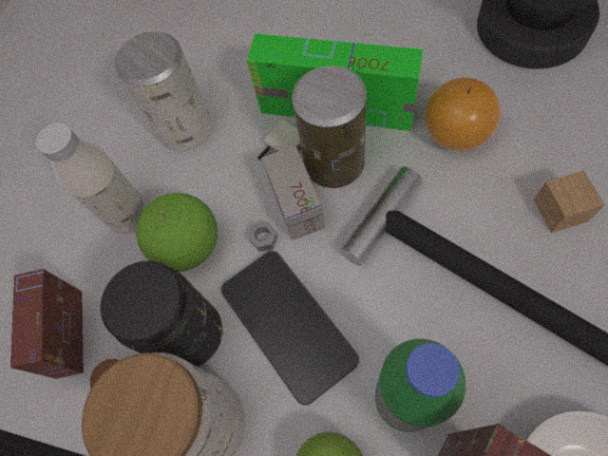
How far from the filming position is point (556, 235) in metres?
0.508

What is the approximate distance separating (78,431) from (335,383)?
0.243 meters

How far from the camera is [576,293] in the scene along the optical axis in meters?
0.484

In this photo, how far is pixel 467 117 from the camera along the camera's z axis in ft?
1.636

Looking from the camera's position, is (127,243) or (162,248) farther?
(127,243)

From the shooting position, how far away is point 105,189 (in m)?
0.478

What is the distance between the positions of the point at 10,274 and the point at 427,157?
462mm

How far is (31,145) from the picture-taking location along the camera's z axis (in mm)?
614

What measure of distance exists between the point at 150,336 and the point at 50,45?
49.0 cm

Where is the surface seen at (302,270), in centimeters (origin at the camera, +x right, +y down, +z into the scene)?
(-0.1, 4.3, 51.9)

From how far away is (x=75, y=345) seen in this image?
49.4cm

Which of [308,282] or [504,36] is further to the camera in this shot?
[504,36]

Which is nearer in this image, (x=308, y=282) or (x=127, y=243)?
(x=308, y=282)

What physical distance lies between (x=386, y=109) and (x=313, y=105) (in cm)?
12.5

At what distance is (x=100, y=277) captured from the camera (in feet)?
1.763

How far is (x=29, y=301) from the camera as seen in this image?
0.454 m

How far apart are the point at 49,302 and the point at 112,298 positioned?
11.1 cm

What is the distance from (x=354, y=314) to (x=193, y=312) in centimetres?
16.4

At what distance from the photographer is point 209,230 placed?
492mm

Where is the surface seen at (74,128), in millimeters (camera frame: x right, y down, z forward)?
(-275, -119, 618)

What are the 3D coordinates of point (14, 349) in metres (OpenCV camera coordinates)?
(-0.246, 0.103, 0.438)
